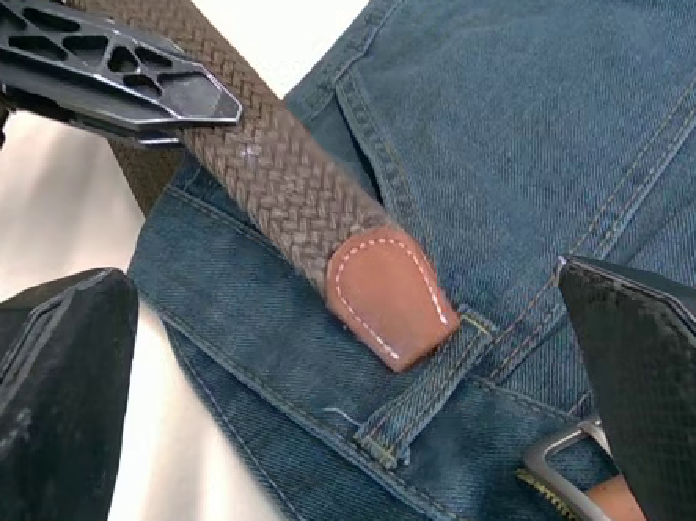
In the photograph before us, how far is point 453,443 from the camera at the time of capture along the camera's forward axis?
0.554 ft

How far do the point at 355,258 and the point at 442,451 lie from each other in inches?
2.27

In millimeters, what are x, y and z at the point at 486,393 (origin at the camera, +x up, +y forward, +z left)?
(-36, 174, -38)

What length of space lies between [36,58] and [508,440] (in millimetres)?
164

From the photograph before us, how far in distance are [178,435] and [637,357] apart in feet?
0.519

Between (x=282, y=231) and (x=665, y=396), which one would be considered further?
(x=282, y=231)

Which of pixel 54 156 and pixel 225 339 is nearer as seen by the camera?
pixel 225 339

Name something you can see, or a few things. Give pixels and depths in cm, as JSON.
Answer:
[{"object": "braided belt", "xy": [266, 160], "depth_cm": 18.5}]

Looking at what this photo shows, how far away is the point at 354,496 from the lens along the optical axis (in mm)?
173

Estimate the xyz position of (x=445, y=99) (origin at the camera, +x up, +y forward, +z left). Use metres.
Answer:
(0.068, 0.259, -0.041)

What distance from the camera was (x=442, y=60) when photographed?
0.897 feet

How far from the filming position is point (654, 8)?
26.7cm

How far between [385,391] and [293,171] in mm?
70

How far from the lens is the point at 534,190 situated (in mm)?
223

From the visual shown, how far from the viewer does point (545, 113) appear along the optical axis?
0.244m

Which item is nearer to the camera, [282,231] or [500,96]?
[282,231]

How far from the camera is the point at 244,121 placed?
0.186 meters

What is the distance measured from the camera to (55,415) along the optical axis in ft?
0.214
